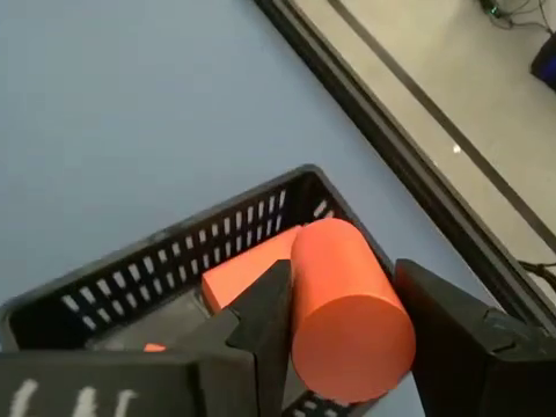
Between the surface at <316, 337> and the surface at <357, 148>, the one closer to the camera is the surface at <316, 337>.
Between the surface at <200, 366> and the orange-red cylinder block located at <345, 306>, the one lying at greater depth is the orange-red cylinder block located at <345, 306>.
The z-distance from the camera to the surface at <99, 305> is 7.1 in.
